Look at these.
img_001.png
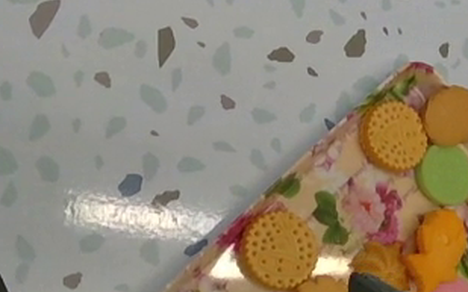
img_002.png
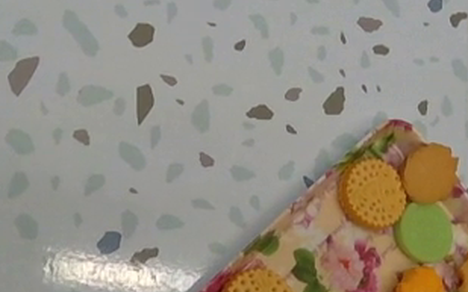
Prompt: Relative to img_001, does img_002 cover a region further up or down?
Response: up

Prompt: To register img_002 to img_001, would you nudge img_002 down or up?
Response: up

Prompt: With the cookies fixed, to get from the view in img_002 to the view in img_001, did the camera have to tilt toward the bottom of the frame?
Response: yes

